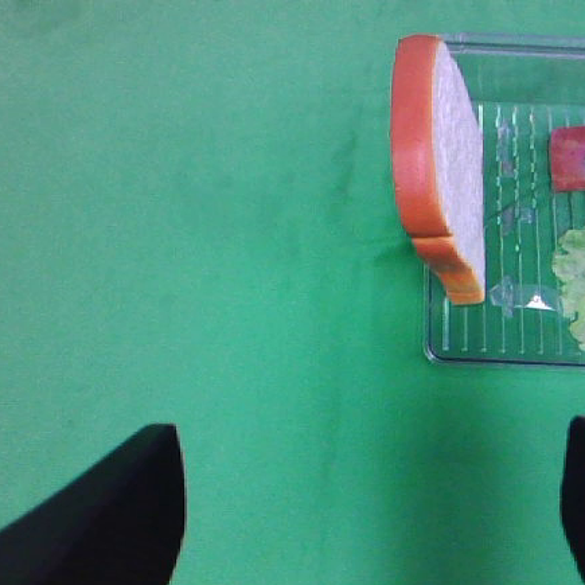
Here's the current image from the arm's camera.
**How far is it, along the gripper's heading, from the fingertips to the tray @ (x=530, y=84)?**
about 333 millimetres

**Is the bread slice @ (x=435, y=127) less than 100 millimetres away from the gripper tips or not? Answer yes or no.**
no

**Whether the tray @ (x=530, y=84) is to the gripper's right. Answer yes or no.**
yes

